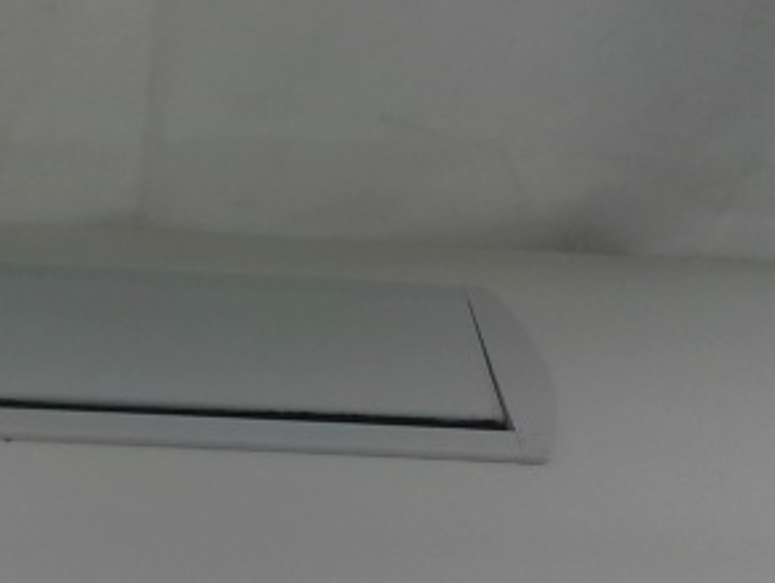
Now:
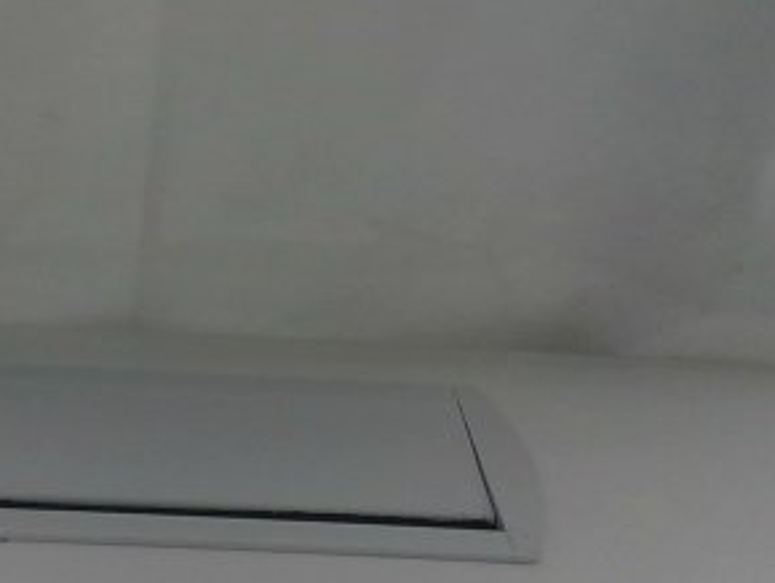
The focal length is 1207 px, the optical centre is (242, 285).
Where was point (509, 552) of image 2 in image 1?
[518, 452]
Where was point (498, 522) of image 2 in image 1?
[508, 423]
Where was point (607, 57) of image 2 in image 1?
out of view
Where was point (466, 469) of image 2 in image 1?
[476, 369]
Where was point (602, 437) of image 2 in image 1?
[614, 337]
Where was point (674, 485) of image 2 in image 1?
[687, 385]
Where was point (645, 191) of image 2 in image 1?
[665, 85]
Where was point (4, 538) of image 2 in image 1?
[9, 439]
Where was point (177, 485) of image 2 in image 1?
[184, 385]
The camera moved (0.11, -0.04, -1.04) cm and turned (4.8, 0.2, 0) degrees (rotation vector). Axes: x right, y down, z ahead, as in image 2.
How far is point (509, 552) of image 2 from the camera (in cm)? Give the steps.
Same point in image 1: (518, 452)
Lens distortion: small
With the camera's turn undone = (518, 452) rotated by (-4.8, -0.2, 0) degrees = (518, 556)
Disparity in x = 518 - 509 = 9 px, too small to triangulate
Depth ~ 43.7 cm
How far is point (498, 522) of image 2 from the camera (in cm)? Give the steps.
Same point in image 1: (508, 423)
Lens distortion: small
With the camera's turn undone = (508, 423) rotated by (-4.8, -0.2, 0) degrees = (507, 527)
Disparity in x = 507 - 498 = 9 px, too small to triangulate
Depth ~ 45.8 cm
